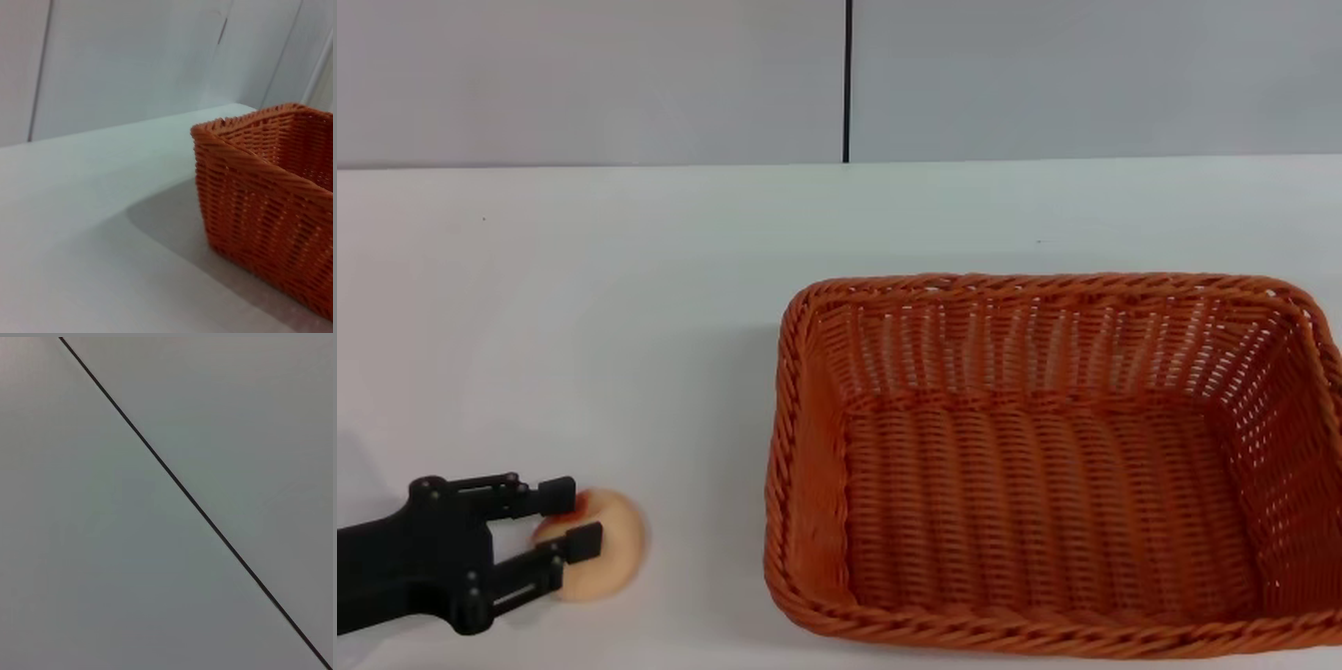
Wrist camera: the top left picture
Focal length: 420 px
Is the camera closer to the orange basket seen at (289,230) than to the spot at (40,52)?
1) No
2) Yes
2
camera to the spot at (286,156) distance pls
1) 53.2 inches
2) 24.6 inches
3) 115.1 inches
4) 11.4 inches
2
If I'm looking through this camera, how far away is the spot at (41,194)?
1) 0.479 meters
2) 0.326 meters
1
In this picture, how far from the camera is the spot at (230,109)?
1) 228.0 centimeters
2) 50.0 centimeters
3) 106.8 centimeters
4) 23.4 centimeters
3
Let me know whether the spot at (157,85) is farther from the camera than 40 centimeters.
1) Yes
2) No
1
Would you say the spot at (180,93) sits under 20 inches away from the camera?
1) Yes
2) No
2
